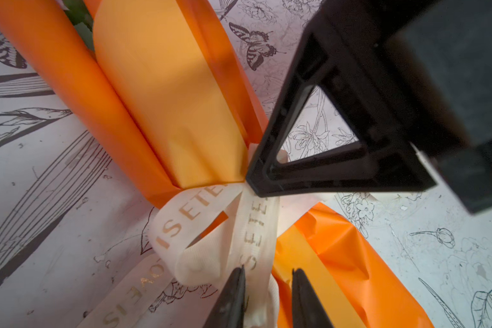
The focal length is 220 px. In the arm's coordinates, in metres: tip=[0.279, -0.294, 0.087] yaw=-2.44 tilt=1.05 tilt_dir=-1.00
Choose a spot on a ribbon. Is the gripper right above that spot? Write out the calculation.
Ribbon: pixel (205, 210)
Where the gripper would land: (262, 284)
Error right in the picture ≈ -0.029 m
Error up in the picture ≈ 0.030 m
Picture right, in the arm's axes = (cos(yaw), sin(yaw)) = (cos(-2.44), sin(-2.44)) = (-0.764, -0.645)
Picture up, in the arm's axes = (-sin(yaw), cos(yaw)) = (0.645, -0.764)
Move = error right × picture right + error up × picture up = -0.029 × (-0.764, -0.645) + 0.030 × (0.645, -0.764) = (0.042, -0.004) m
Target = tip + move = (0.279, -0.294) + (0.042, -0.004) = (0.321, -0.298) m
Length of the move = √(0.042² + (-0.004)²) = 0.042 m
Lined up (within 0.02 m)? 0.042 ≥ 0.02, so no
